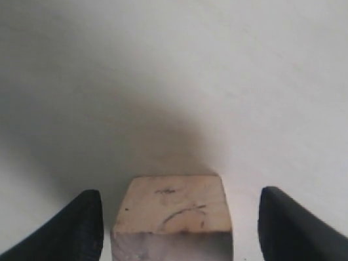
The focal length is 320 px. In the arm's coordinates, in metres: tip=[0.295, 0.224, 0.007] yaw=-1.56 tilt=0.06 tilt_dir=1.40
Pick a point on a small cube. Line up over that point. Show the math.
Small cube: at (172, 223)
Spot straight below the gripper: (180, 213)
Error right in the picture ≈ -0.003 m
Error up in the picture ≈ 0.005 m, ignoring height (the point only appears below the landing spot because of the viewpoint)
Picture right, in the arm's axes = (cos(yaw), sin(yaw)) = (cos(-1.56), sin(-1.56)) = (0.011, -1.000)
Picture up, in the arm's axes = (-sin(yaw), cos(yaw)) = (1.000, 0.011)
Move = error right · picture right + error up · picture up = -0.003 · (0.011, -1.000) + 0.005 · (1.000, 0.011) = (0.005, 0.003) m
Target = tip + move = (0.295, 0.224) + (0.005, 0.003) = (0.300, 0.227) m
Distance to move = √(0.005² + 0.003²) = 0.006 m
Lined up before moving (within 0.02 m)? 0.006 < 0.02, so yes
